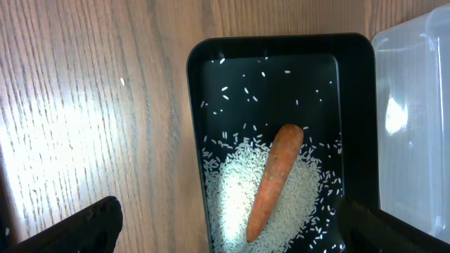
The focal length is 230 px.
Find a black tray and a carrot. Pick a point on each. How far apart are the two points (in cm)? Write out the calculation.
Black tray: at (328, 60), depth ≈ 25.6 cm
Carrot: at (288, 140), depth ≈ 22.2 cm
Offset across the image ≈ 10.4 cm
Depth offset = 25.6 - 22.2 = 3.4 cm
Straight-line distance = sqrt(offset across the image^2 + depth offset^2) = sqrt(10.4^2 + 3.4^2) = 10.9 cm
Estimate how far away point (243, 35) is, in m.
0.237
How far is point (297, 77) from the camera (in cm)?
24.8
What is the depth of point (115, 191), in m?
0.217
